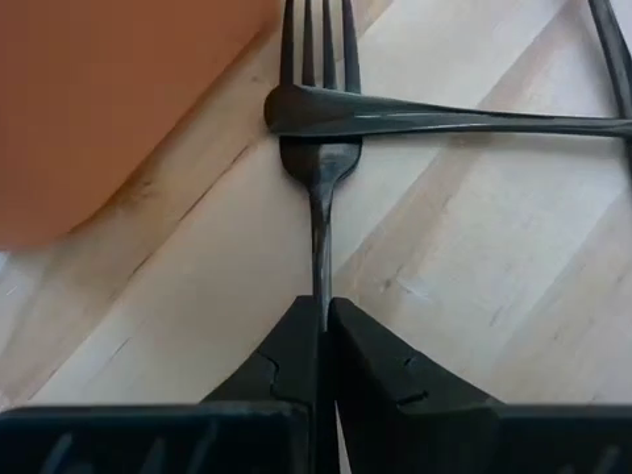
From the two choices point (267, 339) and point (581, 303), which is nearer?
point (267, 339)

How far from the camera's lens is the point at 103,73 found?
8.9cm

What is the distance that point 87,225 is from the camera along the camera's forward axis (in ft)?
0.421

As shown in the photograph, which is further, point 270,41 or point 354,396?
point 270,41

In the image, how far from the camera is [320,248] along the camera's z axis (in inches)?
4.81

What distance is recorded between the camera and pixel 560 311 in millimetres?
118

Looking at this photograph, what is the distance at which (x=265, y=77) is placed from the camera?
0.137 metres

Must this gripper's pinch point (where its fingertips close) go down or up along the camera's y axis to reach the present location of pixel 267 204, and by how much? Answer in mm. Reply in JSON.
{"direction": "up", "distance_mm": 30}

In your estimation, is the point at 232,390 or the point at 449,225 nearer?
the point at 232,390

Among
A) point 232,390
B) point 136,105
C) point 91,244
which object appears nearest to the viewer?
point 232,390

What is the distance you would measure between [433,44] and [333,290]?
8.4cm

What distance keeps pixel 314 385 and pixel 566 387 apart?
0.274 ft

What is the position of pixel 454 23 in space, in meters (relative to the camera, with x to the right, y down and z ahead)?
(0.044, -0.068, 0.139)

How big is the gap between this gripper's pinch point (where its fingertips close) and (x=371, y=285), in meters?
0.019

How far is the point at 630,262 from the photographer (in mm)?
120

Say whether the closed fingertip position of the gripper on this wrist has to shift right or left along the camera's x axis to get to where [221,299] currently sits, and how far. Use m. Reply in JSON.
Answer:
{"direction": "left", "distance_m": 0.029}

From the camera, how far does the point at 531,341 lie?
11.6cm

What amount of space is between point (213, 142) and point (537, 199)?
9.7cm

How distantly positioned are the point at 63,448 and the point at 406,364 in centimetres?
5.2

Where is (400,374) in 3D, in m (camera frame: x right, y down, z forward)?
(0.013, 0.021, 0.067)

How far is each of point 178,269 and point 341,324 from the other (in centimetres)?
5.9

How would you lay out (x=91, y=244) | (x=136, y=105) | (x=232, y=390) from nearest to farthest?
1. (x=232, y=390)
2. (x=136, y=105)
3. (x=91, y=244)

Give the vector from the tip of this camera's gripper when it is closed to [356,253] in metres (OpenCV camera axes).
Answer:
(0.009, -0.015, 0.013)

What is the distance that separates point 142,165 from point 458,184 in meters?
0.097

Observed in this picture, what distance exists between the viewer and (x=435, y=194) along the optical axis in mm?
126

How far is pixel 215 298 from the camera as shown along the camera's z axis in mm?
122

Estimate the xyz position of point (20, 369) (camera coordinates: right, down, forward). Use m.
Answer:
(-0.088, 0.039, 0.119)
